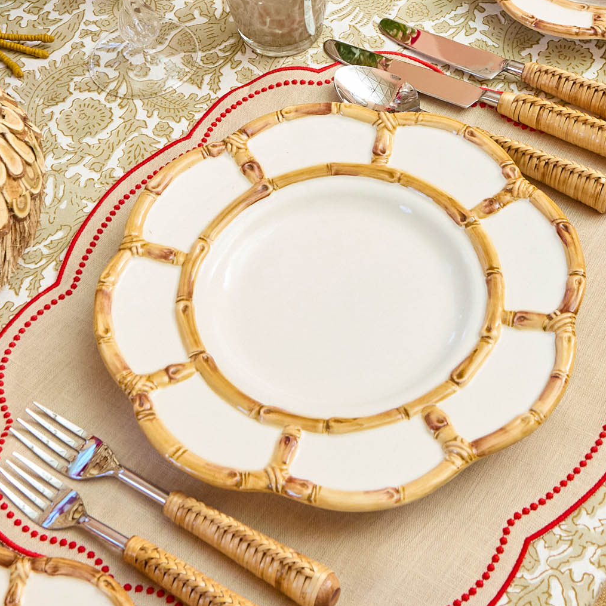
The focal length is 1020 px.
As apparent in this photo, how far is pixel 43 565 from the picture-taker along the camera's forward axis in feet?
2.55

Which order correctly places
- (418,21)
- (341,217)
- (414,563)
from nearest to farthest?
(414,563), (341,217), (418,21)

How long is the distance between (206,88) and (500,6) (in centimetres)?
34

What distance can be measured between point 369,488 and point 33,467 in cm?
28

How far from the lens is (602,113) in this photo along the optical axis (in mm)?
1027

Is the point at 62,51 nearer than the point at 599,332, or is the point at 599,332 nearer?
the point at 599,332

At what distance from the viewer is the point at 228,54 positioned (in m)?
1.13

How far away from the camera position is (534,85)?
1.05 metres

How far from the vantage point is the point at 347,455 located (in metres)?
0.80

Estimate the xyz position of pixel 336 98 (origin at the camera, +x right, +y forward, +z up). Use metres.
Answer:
(0.04, 1.07, 0.22)

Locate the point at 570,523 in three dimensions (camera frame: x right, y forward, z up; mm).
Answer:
(204, 829, -167)

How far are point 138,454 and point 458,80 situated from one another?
504 millimetres

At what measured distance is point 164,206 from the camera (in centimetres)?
94

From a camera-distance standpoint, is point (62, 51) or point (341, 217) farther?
point (62, 51)

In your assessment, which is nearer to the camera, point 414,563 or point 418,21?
point 414,563

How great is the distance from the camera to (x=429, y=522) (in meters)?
0.82

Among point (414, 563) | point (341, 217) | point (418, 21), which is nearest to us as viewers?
point (414, 563)

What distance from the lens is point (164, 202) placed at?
37.3 inches

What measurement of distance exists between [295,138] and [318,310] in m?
0.19

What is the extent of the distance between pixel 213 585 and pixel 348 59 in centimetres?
57

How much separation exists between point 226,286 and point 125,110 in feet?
0.97

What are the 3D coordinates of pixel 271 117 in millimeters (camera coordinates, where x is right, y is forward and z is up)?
(-30, 990, 181)

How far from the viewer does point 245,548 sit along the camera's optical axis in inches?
30.6
